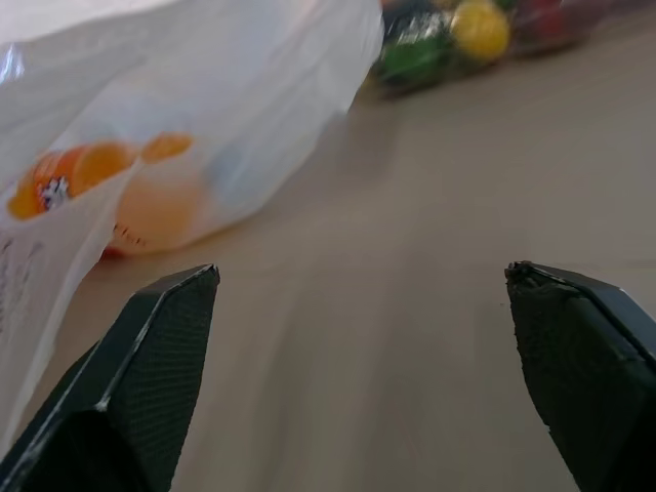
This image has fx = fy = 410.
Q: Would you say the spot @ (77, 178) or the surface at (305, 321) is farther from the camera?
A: The spot @ (77, 178), by depth.
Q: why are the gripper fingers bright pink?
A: they aren't pink, they're dark, close to black.
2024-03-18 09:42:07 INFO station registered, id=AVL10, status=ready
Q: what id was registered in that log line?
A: the id registered was AVL10.
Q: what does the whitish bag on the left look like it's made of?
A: thin, see-through plastic
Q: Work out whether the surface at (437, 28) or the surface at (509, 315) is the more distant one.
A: It's the surface at (437, 28).
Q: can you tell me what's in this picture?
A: two dark gripper fingers are open over a beige surface, with a translucent bag showing orange packaging on the left and some blurry colourful items at the top.
